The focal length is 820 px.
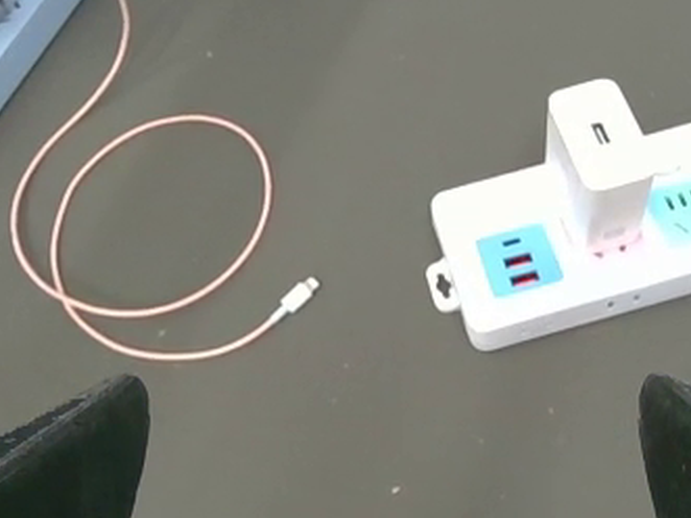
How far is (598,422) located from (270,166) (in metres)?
0.228

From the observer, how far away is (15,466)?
102 mm

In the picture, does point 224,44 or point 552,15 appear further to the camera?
point 224,44

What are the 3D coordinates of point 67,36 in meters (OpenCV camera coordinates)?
(-0.180, -0.145, 0.552)

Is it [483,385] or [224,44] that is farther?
[224,44]

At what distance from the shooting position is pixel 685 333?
1.232ft

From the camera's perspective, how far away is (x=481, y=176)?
0.440 m

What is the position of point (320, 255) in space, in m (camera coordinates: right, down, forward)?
(-0.012, -0.001, 0.435)

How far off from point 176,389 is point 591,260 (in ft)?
0.696

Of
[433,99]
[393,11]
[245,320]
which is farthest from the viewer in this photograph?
[393,11]

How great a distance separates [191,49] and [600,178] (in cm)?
29.7

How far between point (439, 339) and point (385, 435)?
5.4cm

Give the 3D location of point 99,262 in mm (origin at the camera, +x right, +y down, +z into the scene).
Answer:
(-134, 2, 460)

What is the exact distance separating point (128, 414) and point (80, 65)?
44.3 cm

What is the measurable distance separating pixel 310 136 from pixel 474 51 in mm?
111

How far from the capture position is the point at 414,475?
1.212ft

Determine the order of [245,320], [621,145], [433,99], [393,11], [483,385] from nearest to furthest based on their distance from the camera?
[621,145], [483,385], [245,320], [433,99], [393,11]

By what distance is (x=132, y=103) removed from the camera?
513 mm

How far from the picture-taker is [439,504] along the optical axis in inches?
14.21

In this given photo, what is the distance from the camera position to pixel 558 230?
1.255 feet

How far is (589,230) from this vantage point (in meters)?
0.355

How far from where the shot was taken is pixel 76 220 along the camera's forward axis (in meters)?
0.478

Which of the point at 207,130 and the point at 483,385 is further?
the point at 207,130
